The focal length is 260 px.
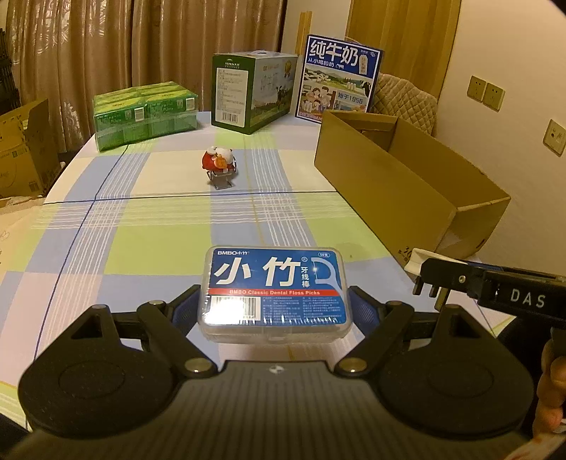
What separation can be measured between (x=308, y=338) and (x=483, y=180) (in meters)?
0.460

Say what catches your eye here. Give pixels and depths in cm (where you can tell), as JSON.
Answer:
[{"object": "clear floss-pick box", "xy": [276, 288]}, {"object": "checked tablecloth", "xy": [159, 244], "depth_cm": 34.1}]

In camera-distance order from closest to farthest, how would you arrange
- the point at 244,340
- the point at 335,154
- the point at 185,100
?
the point at 244,340
the point at 335,154
the point at 185,100

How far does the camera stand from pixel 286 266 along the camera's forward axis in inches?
5.78

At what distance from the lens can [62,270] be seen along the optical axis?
0.273 meters

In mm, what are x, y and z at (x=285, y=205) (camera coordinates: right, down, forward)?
(15, -33, 445)

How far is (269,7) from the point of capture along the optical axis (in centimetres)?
117.1

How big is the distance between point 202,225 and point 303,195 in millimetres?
190

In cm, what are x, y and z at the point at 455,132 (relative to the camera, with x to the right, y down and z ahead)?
(73.1, -37.9, 85.3)

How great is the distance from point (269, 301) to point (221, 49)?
159.5 centimetres

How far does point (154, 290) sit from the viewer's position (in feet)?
0.927

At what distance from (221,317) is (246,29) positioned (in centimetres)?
162.9

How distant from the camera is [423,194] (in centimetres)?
29.5

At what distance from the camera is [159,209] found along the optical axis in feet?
1.309

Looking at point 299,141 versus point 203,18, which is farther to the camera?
point 203,18

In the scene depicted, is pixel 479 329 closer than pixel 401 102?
Yes

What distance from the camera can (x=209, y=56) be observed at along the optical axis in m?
1.286

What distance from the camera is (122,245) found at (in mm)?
328
